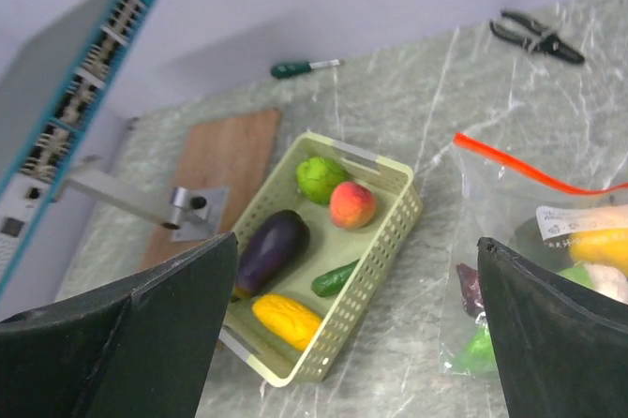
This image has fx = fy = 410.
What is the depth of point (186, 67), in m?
0.860
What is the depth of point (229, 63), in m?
0.839
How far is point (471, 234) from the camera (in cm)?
52.4
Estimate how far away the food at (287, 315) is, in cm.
49.9
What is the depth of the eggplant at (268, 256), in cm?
58.3
